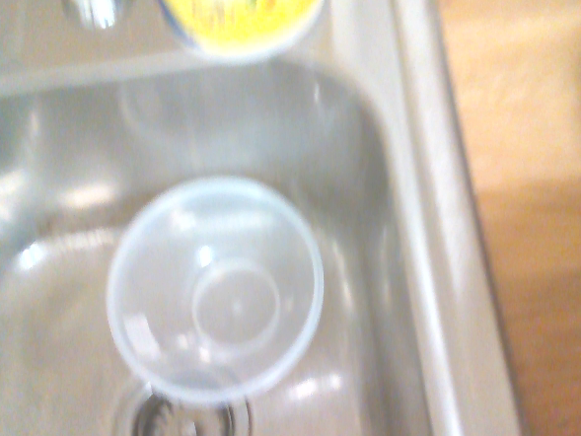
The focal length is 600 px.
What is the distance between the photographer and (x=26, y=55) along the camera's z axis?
1.281ft

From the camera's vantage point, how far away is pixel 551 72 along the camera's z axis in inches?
13.56

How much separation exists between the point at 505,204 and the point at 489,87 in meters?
0.070

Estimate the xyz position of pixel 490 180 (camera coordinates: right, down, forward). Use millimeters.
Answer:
(112, -21, 334)

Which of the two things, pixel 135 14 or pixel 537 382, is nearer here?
pixel 537 382

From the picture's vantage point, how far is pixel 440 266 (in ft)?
1.041

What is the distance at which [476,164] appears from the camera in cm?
33.6

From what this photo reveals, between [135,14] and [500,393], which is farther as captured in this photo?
[135,14]

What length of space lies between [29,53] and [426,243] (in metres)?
0.278

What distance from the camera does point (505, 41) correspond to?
13.93 inches

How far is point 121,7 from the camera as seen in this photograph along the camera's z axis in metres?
0.396

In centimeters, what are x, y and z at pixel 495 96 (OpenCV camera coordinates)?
(11.7, -7.0, 34.5)

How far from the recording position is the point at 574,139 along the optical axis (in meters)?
0.332

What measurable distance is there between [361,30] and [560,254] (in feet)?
0.574

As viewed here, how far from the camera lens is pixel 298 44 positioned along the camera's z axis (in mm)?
368

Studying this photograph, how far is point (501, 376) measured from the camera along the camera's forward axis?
0.295m

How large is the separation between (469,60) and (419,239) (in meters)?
0.113

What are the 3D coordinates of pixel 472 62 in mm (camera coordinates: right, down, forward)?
(107, -91, 353)

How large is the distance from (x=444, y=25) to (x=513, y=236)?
0.439 feet

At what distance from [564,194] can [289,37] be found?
0.182m
